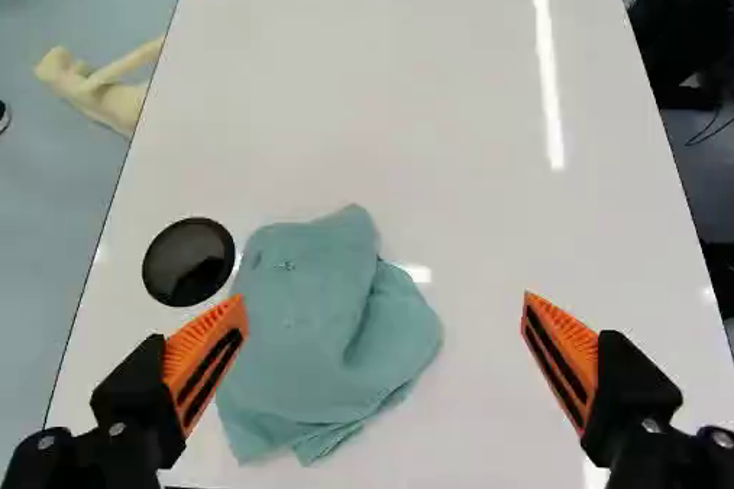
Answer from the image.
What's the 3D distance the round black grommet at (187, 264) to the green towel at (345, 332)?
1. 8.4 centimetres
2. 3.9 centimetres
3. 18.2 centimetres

3.

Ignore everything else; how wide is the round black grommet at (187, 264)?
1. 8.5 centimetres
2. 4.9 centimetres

1.

